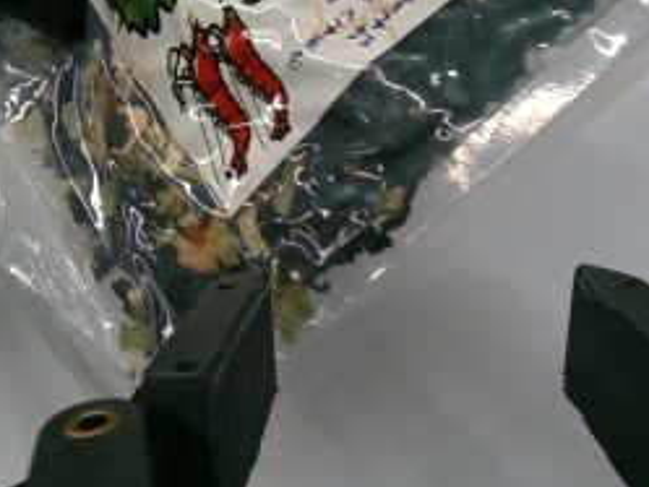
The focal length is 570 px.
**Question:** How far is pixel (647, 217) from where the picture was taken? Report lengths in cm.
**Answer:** 25.4 centimetres

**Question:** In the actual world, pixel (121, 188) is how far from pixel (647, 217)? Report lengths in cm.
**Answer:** 22.6 centimetres

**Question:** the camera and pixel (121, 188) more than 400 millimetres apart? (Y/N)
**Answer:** N

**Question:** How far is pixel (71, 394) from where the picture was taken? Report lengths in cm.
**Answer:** 26.7 centimetres

